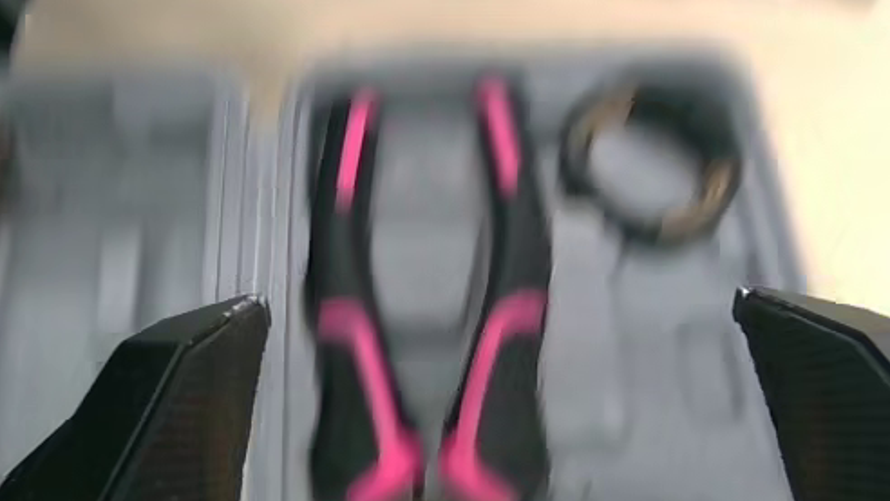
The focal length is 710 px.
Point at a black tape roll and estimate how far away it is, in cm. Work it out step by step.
Pixel: (677, 111)
Endpoints: (562, 154), (740, 174)
Span in pixels = sqrt((740 - 562)**2 + (174 - 154)**2) = 179 px
Real span ~ 4.7 cm
Distance = focal length * real span / span in pixels = 710 * 4.7 / 179 = 18.6 cm
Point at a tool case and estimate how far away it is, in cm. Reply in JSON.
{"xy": [154, 205], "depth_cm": 18.5}
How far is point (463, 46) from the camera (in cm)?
22.4
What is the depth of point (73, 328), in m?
0.172
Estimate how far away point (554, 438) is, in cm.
16.4
